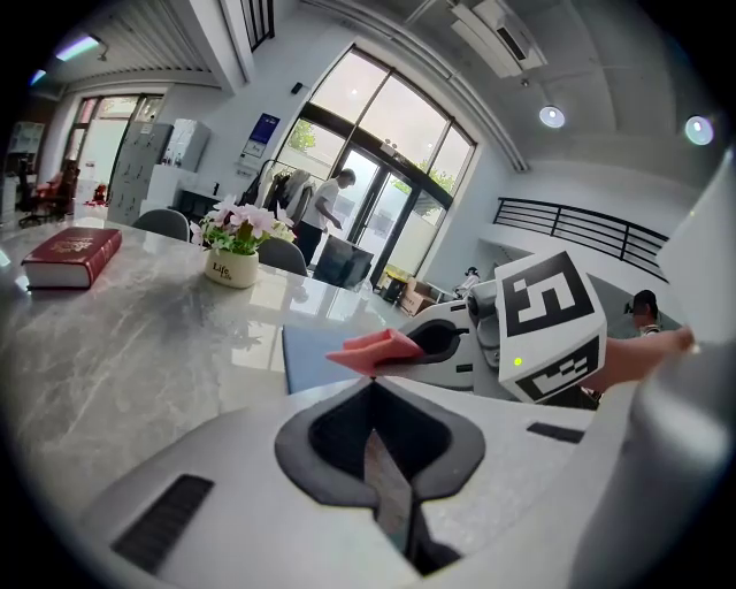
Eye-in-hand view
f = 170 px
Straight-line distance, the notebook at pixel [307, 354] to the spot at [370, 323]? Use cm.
25.3 centimeters.
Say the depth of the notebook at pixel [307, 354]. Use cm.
26.2 centimeters.
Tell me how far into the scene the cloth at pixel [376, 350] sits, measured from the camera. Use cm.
15.4 centimeters.
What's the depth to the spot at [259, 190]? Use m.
2.016 meters.
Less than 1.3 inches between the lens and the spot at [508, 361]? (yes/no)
No.
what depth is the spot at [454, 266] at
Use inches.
153.1 inches.
